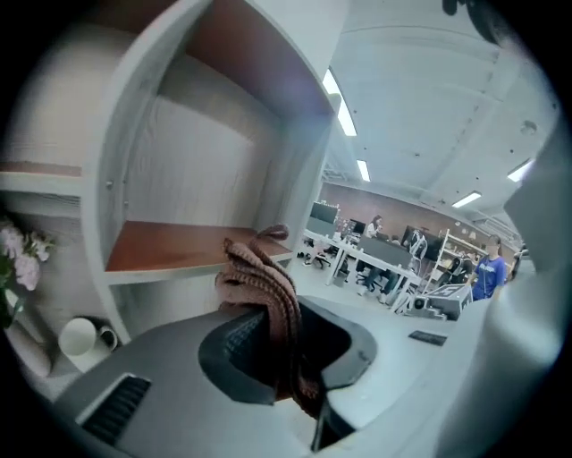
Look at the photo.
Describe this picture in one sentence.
A gripper holds a bunched brown cloth in front of a shelving unit, with an office with desks and a few people in the background.

Which is the far one, the cloth at column 269, row 287 or the reddish-brown shelf board at column 180, row 244?
reddish-brown shelf board

Can you tell how much farther the camera is from pixel column 323, row 193 than from pixel column 320, row 125? In cm, please.
454.2

Judging from the image, how far is the cloth at column 269, row 287 from pixel column 194, row 292? In cm, please.
27.4

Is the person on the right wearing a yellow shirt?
No, that person's shirt is blue.

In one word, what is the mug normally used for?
Drinking

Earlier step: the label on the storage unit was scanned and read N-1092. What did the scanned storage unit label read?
N-1092

